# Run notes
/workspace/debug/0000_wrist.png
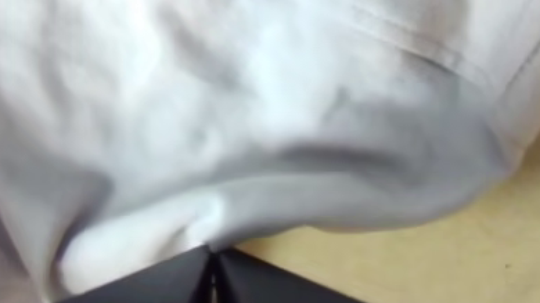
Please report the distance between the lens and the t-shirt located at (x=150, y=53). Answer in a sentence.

The depth of the t-shirt located at (x=150, y=53) is 108 mm.

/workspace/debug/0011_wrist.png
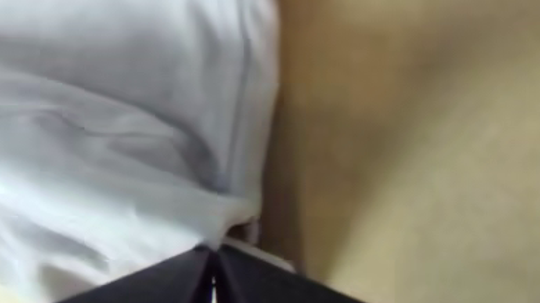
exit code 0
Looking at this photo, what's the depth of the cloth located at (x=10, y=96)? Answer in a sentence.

Measured from the camera, the cloth located at (x=10, y=96) is 178 mm away.

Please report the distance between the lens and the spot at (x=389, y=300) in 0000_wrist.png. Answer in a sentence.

The spot at (x=389, y=300) in 0000_wrist.png has a depth from the camera of 145 mm.

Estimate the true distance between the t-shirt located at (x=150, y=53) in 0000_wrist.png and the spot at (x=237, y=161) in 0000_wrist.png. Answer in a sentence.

distance from the t-shirt located at (x=150, y=53) in 0000_wrist.png to the spot at (x=237, y=161) in 0000_wrist.png is roughly 34 mm

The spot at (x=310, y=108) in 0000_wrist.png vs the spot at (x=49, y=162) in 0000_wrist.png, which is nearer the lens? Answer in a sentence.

In the comparison between the spot at (x=310, y=108) in 0000_wrist.png and the spot at (x=49, y=162) in 0000_wrist.png, the closer to the camera is the spot at (x=310, y=108) in 0000_wrist.png.

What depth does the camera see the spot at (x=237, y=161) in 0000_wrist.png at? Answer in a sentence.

By my estimate, the spot at (x=237, y=161) in 0000_wrist.png is 118 mm from the camera.

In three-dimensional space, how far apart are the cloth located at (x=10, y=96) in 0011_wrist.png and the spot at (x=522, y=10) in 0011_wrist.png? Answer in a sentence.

Measured in 3D, the distance from the cloth located at (x=10, y=96) in 0011_wrist.png to the spot at (x=522, y=10) in 0011_wrist.png is 202 mm.

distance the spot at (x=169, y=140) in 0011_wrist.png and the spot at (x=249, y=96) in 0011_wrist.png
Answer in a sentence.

Between the spot at (x=169, y=140) in 0011_wrist.png and the spot at (x=249, y=96) in 0011_wrist.png, the distance is 34 mm.

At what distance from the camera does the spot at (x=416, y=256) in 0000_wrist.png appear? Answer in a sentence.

The camera is separated from the spot at (x=416, y=256) in 0000_wrist.png by 133 mm.

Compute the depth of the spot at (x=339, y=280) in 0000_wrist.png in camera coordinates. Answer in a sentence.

The image puts the spot at (x=339, y=280) in 0000_wrist.png at a depth of 143 mm.

